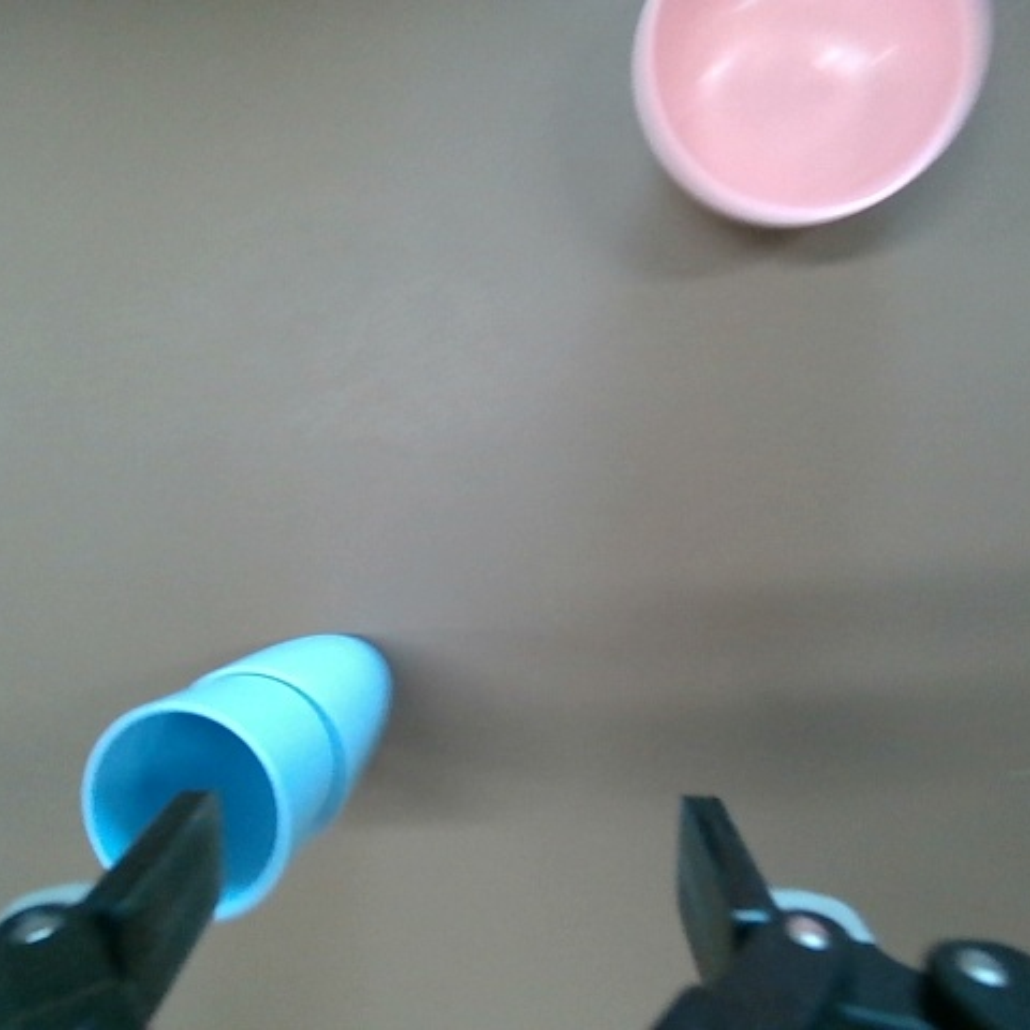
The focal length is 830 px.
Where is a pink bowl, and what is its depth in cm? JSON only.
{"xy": [790, 112], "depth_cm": 38.3}
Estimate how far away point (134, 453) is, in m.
0.446
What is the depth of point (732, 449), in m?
0.408
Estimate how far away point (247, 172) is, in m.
0.426
